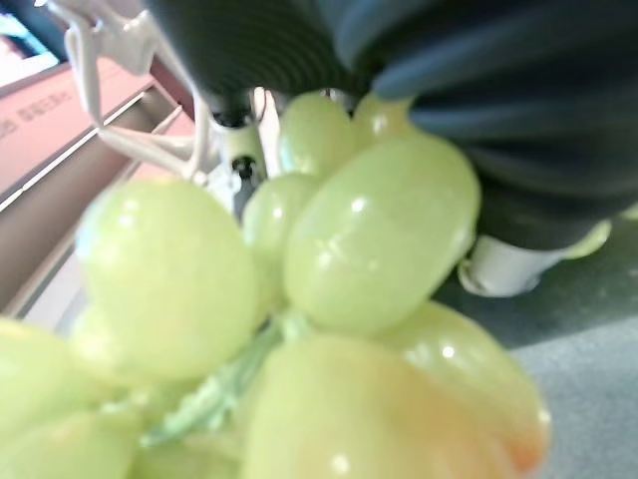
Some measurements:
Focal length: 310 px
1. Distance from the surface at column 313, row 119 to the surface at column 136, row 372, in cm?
About 7 cm.
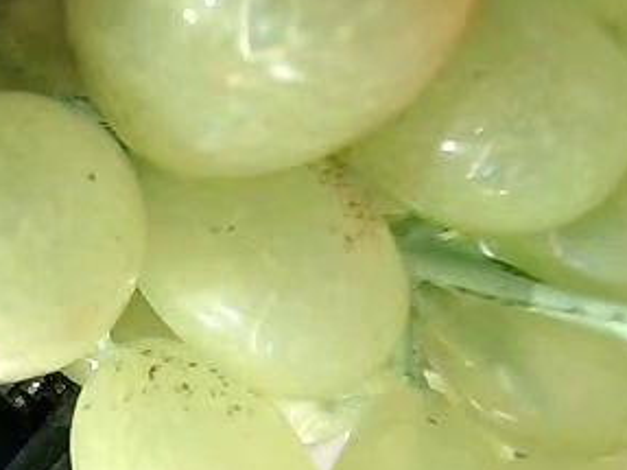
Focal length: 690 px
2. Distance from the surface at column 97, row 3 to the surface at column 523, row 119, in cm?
About 4 cm.
